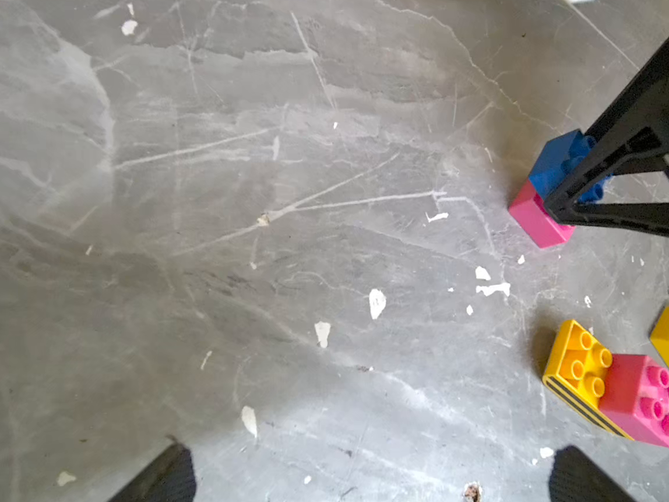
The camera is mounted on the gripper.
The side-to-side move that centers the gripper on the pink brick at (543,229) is 101mm right.
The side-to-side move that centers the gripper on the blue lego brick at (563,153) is 102mm right.
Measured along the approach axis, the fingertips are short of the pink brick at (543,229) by 139mm.
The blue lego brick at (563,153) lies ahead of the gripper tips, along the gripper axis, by 139mm.
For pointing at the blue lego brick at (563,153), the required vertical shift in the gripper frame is up.
